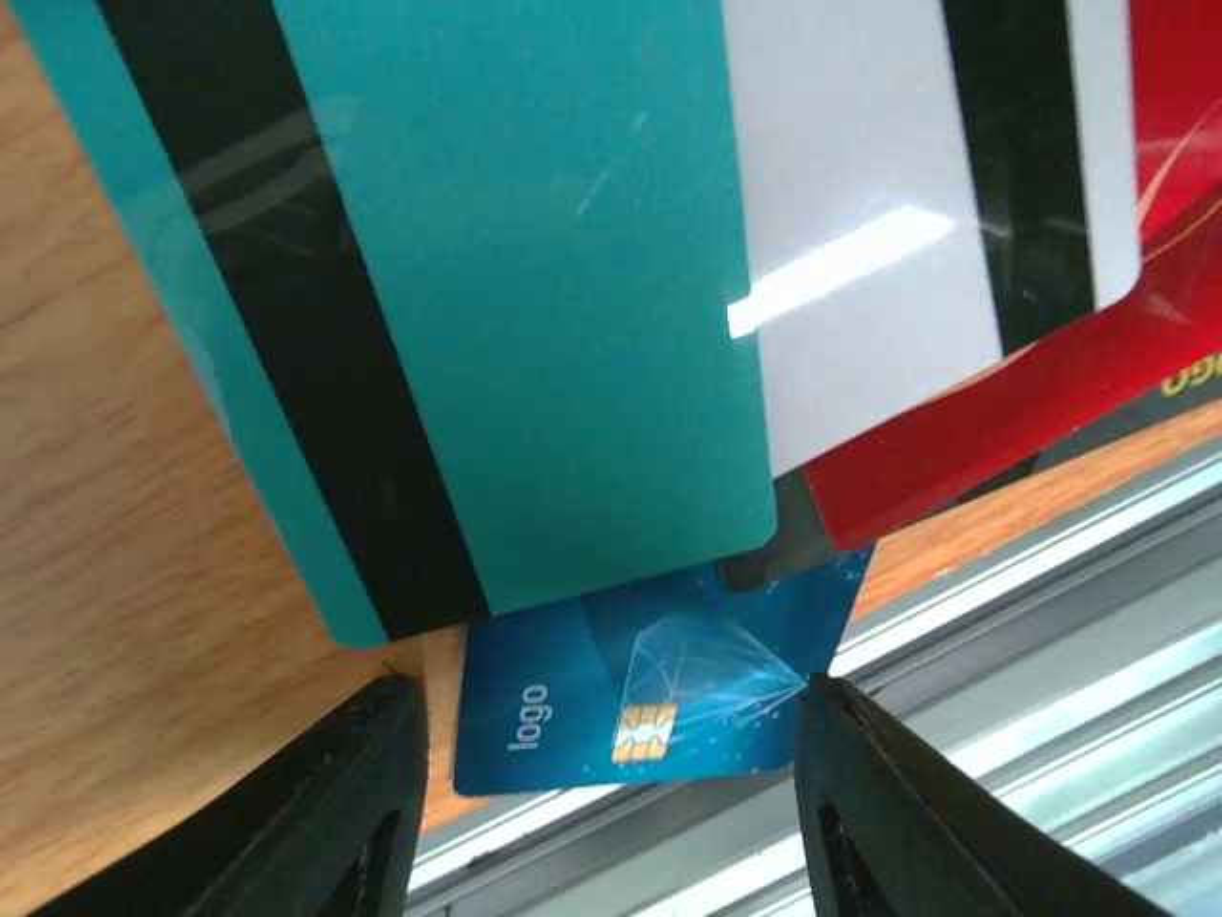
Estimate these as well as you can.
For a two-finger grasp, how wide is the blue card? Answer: roughly 5.2 cm
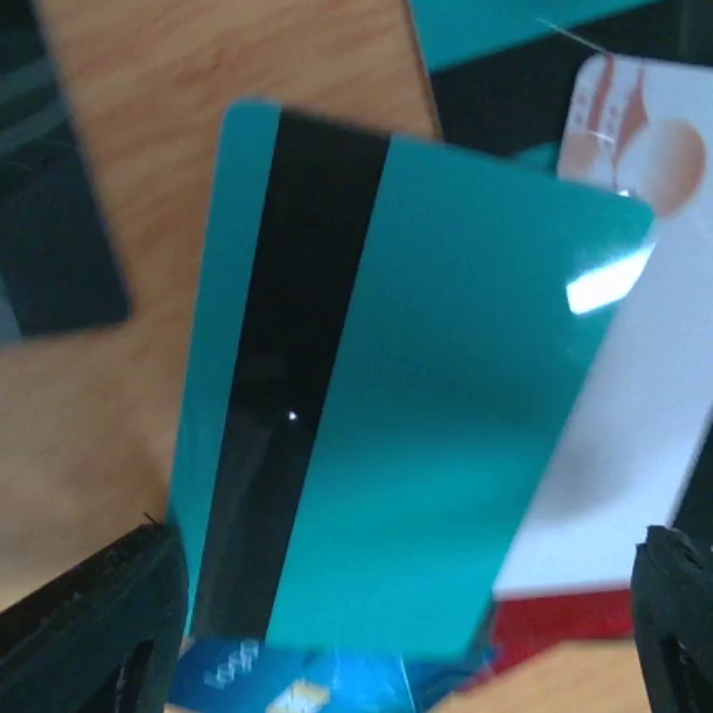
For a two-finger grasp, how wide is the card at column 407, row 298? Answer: roughly 5.5 cm
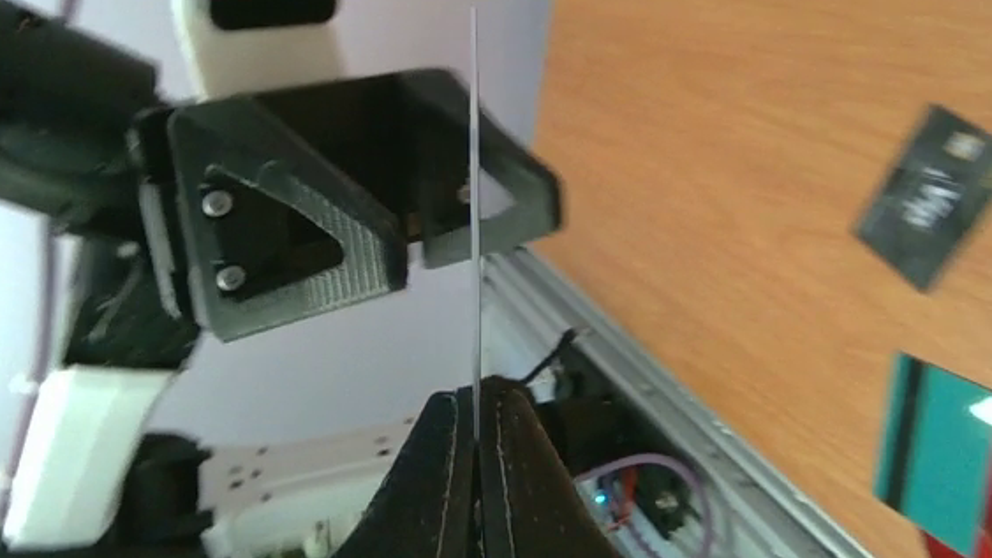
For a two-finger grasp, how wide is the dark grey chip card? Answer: roughly 4.7 cm
